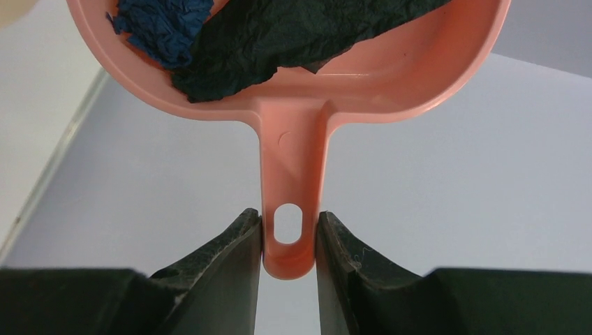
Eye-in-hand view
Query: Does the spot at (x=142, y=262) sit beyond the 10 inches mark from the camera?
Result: Yes
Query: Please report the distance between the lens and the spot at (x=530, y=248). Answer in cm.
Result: ~40.3 centimeters
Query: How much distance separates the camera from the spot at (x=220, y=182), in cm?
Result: ~46.0 centimeters
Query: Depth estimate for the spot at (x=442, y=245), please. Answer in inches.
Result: ~16.0 inches
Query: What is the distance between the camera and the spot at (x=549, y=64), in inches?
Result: ~19.0 inches
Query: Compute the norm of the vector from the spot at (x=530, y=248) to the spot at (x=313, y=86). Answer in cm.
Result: ~44.3 centimeters
